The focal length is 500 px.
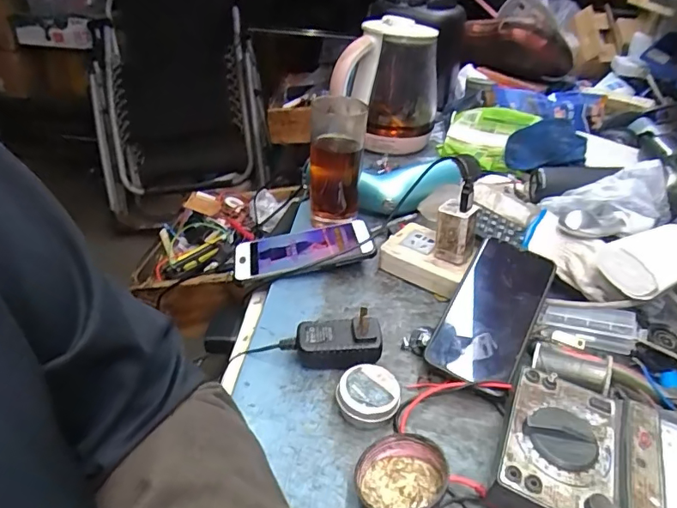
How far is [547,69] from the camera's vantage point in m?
0.999

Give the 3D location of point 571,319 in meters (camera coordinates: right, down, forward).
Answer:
(0.224, 0.063, 0.465)

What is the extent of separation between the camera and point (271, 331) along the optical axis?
18.68 inches

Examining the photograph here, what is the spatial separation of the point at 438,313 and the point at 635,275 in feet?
0.621

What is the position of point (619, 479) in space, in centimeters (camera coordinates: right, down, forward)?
(18.4, 14.7, 31.3)

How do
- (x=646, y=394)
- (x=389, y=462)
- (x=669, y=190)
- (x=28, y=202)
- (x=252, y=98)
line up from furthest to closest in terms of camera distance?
(x=252, y=98)
(x=669, y=190)
(x=646, y=394)
(x=389, y=462)
(x=28, y=202)

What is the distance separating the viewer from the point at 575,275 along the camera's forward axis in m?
0.507

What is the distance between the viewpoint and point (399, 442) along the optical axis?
361 millimetres

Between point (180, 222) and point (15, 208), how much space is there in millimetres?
703

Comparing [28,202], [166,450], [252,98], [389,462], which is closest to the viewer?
[28,202]

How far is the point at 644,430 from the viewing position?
0.336 meters

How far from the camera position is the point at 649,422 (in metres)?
0.341

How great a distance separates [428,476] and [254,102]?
5.505 ft

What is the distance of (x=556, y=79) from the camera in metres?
1.064

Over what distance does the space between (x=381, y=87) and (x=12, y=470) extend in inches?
31.31

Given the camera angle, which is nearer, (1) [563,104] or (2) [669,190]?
(2) [669,190]

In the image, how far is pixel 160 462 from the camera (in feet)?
0.845

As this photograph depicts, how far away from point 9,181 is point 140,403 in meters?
0.136

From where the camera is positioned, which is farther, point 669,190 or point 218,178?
point 218,178

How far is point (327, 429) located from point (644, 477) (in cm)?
22.1

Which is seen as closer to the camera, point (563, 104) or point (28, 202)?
point (28, 202)

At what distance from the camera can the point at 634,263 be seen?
1.472ft

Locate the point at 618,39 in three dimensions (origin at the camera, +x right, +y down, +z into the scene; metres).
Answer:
(0.639, -0.491, 1.095)
